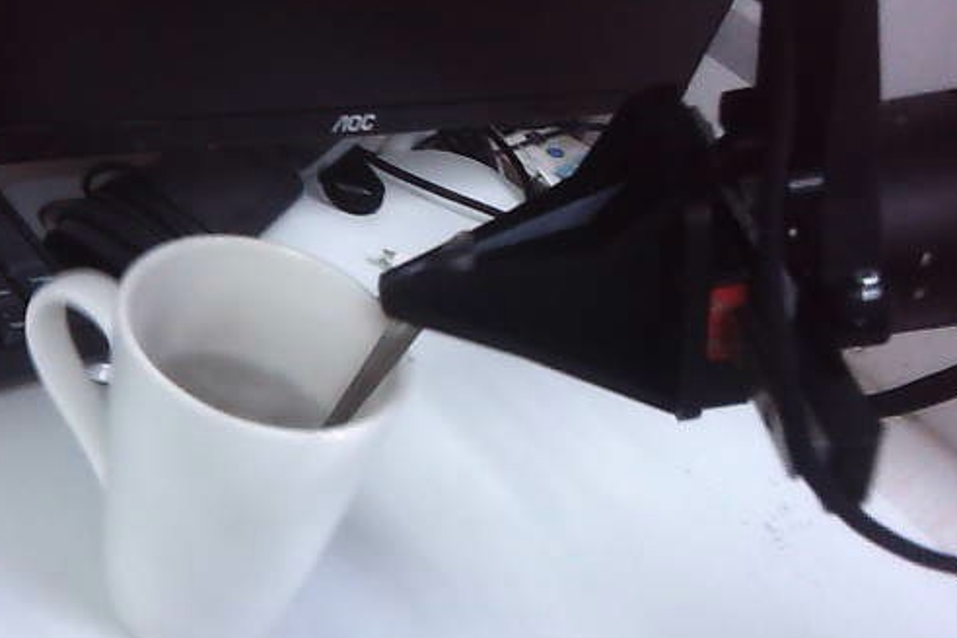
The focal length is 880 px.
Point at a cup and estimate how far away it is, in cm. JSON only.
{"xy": [238, 335], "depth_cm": 28.4}
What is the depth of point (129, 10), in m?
0.312
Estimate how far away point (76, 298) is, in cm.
26.4
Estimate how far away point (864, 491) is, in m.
0.166
